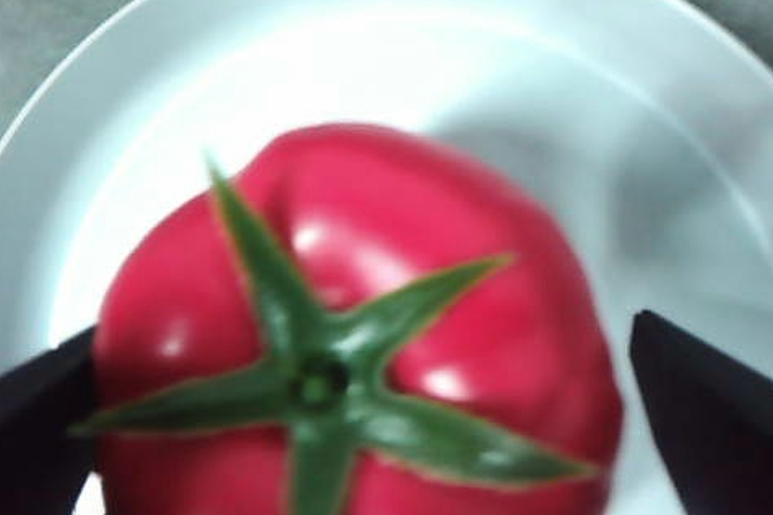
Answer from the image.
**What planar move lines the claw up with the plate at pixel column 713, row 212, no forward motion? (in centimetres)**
6.1 centimetres right and 1.4 centimetres up, roughly.

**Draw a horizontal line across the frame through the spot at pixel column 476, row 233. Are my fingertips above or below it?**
The fingertips appear below the spot at pixel column 476, row 233 in the frame.

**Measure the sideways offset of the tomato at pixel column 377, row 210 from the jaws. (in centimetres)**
I'd say 0.1 centimetres left.

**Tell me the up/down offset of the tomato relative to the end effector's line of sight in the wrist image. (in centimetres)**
Estimate: 3.4 centimetres up.

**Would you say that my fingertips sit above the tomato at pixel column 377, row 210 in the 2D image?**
No.

